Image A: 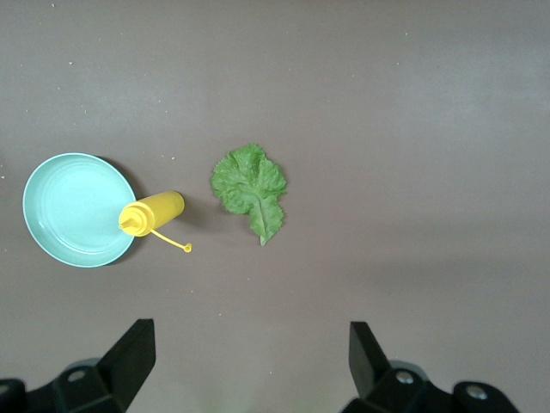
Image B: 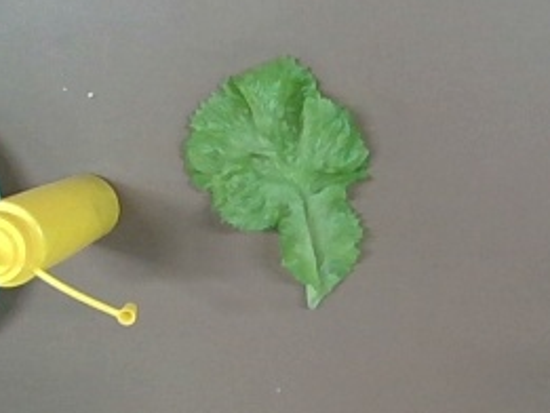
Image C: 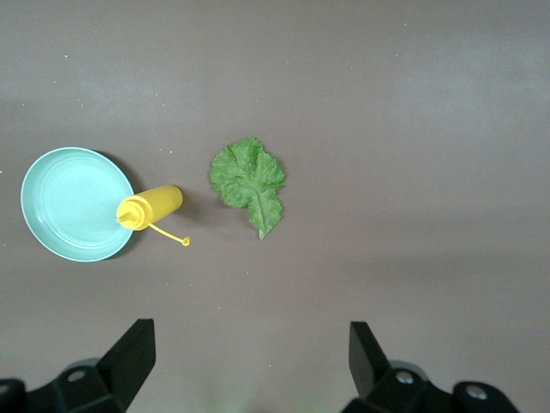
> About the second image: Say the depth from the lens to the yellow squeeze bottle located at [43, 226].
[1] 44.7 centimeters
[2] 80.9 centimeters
1
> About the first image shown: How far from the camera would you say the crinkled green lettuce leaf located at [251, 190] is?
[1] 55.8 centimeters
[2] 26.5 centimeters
1
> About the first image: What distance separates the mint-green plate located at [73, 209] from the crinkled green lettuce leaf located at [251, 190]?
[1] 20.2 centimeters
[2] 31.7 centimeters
2
